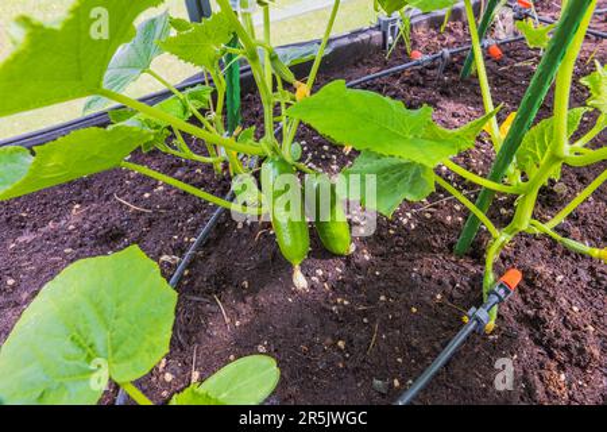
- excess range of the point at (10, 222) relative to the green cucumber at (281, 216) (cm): 16.0
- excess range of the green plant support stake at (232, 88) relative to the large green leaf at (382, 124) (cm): 30.6
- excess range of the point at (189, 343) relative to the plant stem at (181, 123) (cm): 12.4
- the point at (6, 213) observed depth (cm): 79.5
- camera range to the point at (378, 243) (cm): 71.6
